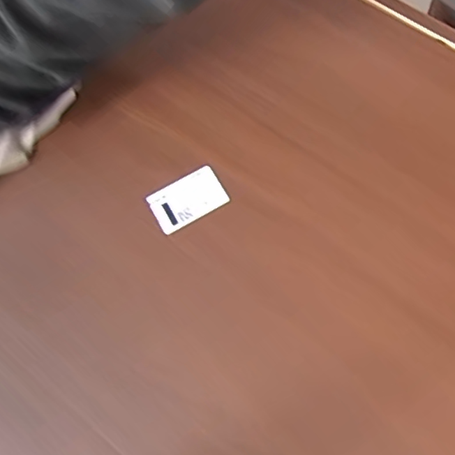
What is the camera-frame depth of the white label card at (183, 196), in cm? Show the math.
Opposite edges: (155, 218), (220, 182)
Real size across the view ≈ 6.3 cm
Size in the image = √((220 − 155)² + (218 − 182)²) = 74 px
Focal length ≈ 530 px
Distance from the camera = focal length × real size ÷ size in the image = 530 × 6.3 ÷ 74 = 45.1 cm
